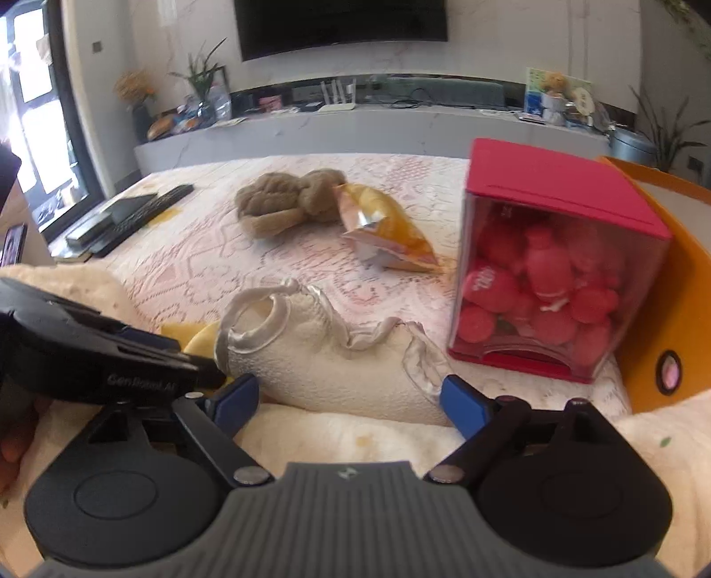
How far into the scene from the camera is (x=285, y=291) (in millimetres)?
147

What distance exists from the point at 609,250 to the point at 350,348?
139 millimetres

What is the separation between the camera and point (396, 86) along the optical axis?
1547 mm

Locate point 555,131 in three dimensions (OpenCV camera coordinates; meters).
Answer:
(0.988, -0.818, 1.235)

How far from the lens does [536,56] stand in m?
1.179

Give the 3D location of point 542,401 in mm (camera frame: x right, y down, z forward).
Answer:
(116, 61, 172)

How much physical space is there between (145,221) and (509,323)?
0.504 metres

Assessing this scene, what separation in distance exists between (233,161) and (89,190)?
227.5 cm

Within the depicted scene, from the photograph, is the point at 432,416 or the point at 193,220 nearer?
the point at 432,416

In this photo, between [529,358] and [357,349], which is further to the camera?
[529,358]

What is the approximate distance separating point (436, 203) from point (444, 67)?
156.7cm

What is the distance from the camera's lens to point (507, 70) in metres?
1.295

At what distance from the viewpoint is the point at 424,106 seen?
4.875 ft

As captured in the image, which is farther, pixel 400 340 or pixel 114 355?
pixel 400 340

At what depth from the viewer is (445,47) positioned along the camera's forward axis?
131.5 centimetres

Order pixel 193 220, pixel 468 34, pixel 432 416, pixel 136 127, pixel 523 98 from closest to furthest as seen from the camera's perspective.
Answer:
1. pixel 432 416
2. pixel 193 220
3. pixel 468 34
4. pixel 523 98
5. pixel 136 127

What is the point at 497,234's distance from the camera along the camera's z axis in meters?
0.152

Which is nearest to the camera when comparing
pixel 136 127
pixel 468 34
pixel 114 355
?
pixel 114 355

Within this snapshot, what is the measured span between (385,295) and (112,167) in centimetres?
271.1

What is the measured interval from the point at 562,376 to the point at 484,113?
164.2 cm

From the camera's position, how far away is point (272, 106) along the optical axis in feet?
5.829

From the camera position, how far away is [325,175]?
1.025 ft

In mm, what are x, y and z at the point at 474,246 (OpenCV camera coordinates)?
(63, -28, 161)
